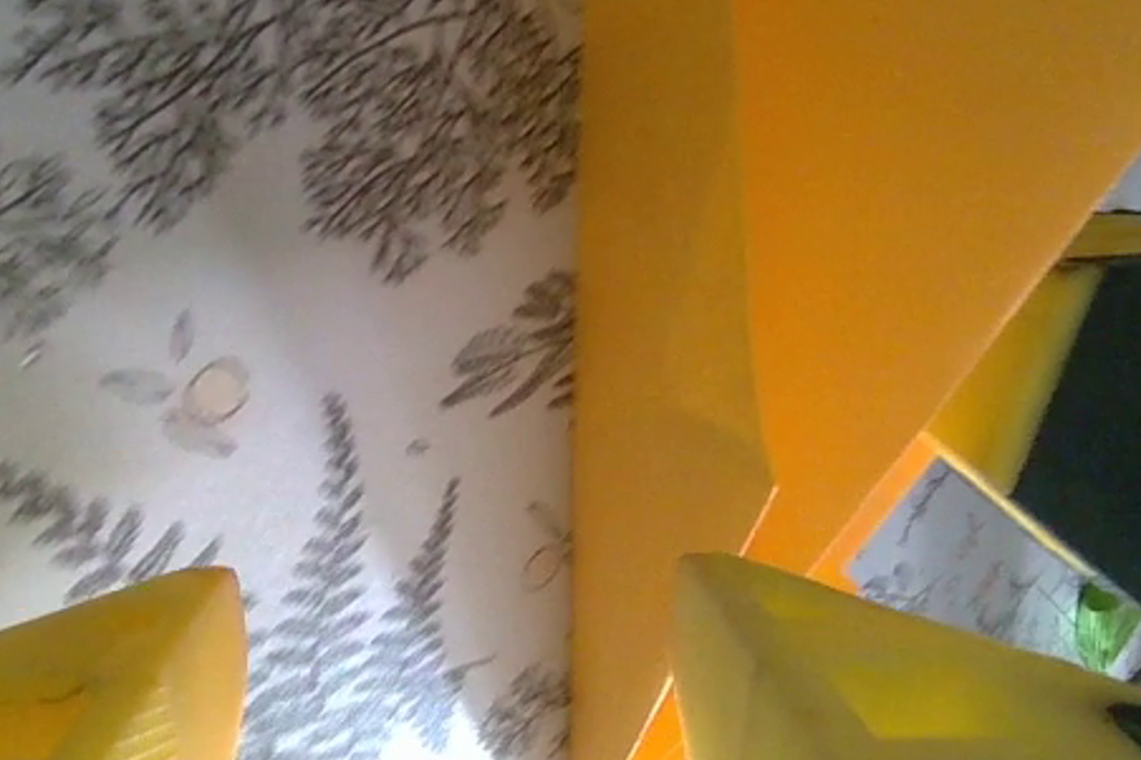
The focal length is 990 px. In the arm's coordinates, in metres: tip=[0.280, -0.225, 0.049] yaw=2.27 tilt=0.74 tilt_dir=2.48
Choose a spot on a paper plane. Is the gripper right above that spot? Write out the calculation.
Paper plane: at (884, 97)
Spot straight below the gripper: (270, 474)
Gap right in the picture ≈ 0.058 m
Gap up in the picture ≈ 0.044 m
Picture right, in the arm's axes = (cos(yaw), sin(yaw)) = (cos(2.27), sin(2.27)) = (-0.644, 0.765)
Picture up, in the arm's axes = (-sin(yaw), cos(yaw)) = (-0.765, -0.644)
Move = gap right × picture right + gap up × picture up = 0.058 × (-0.644, 0.765) + 0.044 × (-0.765, -0.644) = (-0.071, 0.016) m
New position = tip + move = (0.280, -0.225) + (-0.071, 0.016) = (0.209, -0.209) m
Length of the move = √((-0.071)² + 0.016²) = 0.073 m
Lined up (within 0.02 m)? 0.073 ≥ 0.02, so no
